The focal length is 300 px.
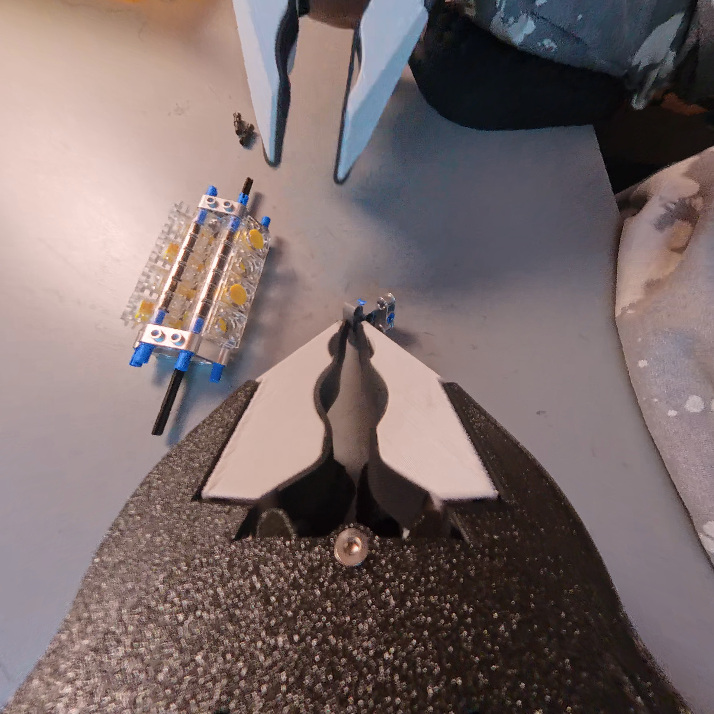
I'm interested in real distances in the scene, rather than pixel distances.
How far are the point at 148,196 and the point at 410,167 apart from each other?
0.550 feet

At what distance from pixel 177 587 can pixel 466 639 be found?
4.4 cm

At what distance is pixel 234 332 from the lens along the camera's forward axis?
0.454ft

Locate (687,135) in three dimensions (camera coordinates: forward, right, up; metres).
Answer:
(0.323, 0.356, 0.239)

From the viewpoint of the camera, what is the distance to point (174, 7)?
22.6 centimetres

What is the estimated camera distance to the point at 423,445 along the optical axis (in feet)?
0.248

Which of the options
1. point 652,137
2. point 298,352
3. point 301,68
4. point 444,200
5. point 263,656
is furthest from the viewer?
point 652,137

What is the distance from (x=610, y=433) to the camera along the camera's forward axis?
0.167m

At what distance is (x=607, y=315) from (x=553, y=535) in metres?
0.192

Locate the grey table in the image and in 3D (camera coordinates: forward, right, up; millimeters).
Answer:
(96, 115), at (186, -162, 150)

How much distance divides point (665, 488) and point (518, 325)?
11.4 centimetres

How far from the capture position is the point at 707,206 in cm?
18.5

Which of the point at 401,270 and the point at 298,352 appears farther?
the point at 401,270

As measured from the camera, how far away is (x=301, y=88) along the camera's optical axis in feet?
0.718

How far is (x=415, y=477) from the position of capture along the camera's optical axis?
6.8 cm

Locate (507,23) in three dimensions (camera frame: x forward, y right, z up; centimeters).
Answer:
(19.8, 9.9, 22.0)

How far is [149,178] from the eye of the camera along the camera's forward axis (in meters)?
0.178

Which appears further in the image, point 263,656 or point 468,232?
point 468,232

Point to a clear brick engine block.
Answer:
(199, 276)
